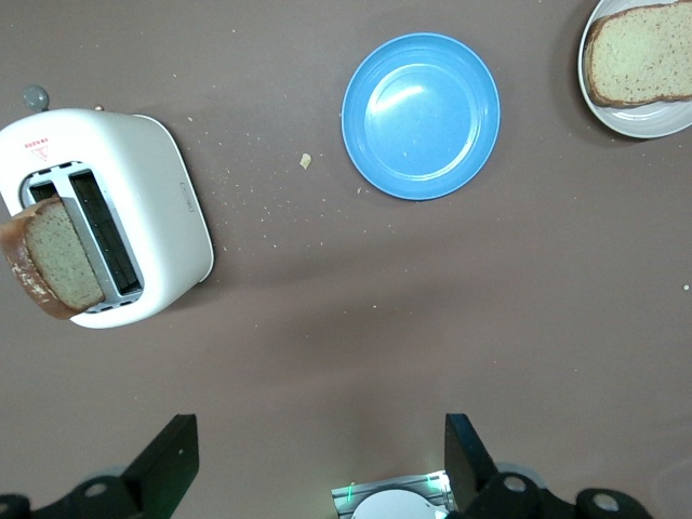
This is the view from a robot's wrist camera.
Input: For my lab report, what is the width of the blue plate at (421, 116)?
Output: Looks like 7.9 in.
Input: From where this photo was taken, how far away is the beige plate at (631, 121)?
Output: I'd estimate 21.2 in.
Input: Now determine: the white toaster at (108, 211) or the brown bench at (357, 324), which is farther from the camera?
Output: The brown bench is more distant.
Input: Checking: how far is the blue plate at (421, 116) from my camera right now?
Output: About 21.1 in from the camera.
